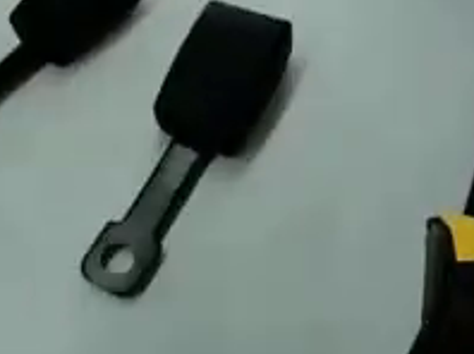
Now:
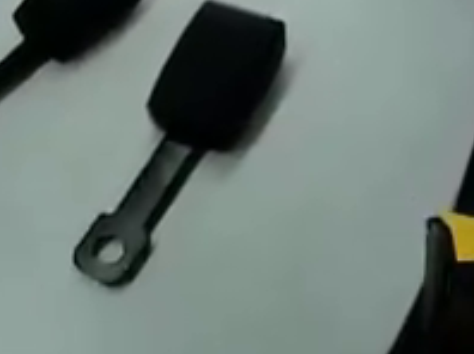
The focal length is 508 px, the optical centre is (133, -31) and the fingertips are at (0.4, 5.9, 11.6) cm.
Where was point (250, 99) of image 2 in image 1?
[257, 102]
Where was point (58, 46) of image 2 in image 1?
[56, 49]
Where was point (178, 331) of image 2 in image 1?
[191, 343]
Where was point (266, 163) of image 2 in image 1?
[276, 169]
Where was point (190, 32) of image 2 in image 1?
[195, 33]
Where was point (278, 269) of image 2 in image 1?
[292, 278]
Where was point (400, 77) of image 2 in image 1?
[405, 83]
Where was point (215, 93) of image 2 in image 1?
[222, 96]
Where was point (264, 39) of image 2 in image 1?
[270, 40]
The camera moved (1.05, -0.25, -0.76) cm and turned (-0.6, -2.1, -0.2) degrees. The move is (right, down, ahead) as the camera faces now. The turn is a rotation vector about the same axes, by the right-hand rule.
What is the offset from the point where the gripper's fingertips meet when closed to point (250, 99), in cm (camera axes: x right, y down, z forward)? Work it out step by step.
Match in image 1: (257, 102)
Lens distortion: small
With the camera's turn undone = (257, 102) rotated by (0.6, 2.1, 0.2) degrees = (276, 98)
Shift in x = 276 - 250 = 26 px
Pixels from centre = 276 - 133 = 143 px
Depth = (focal length * move right - pixels from centre * move ahead) / shift = (508 * 1.05 - 143 * (-0.76)) / 26 = (533.4 - (-108.68)) / 26 = 642.08 / 26 = 24.7 cm
Right of the camera ≈ 5.9 cm
Down from the camera ≈ 6.6 cm
From the fingertips = (right, down, depth) - fingertips = (5.9, 6.6, 24.7) - (0.4, 5.9, 11.6) = (5.5, 0.7, 13.1) cm
If I closed now, would that point be between the fingertips? no
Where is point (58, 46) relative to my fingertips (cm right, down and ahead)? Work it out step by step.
Match in image 1: (56, 49)
Lens distortion: small
With the camera's turn undone = (56, 49) rotated by (0.6, 2.1, 0.2) degrees = (75, 43)
Shift in x = 75 - 58 = 17 px
Pixels from centre = 75 - 133 = -58 px
Depth = (focal length * move right - pixels from centre * move ahead) / shift = (508 * 1.05 - (-58) * (-0.76)) / 17 = (533.4 - 44.08) / 17 = 489.32 / 17 = 28.8 cm
Right of the camera = (x - centre x) * depth / focal length = (58 - 133) * 28.8 / 508 = -4.3 cm
Down from the camera = (y - centre y) * depth / focal length = (46 - (-31)) * 28.8 / 508 = 4.4 cm
From the fingertips = (right, down, depth) - fingertips = (-4.3, 4.4, 28.8) - (0.4, 5.9, 11.6) = (-4.7, -1.5, 17.2) cm
If I closed now, would that point be between the fingertips? no
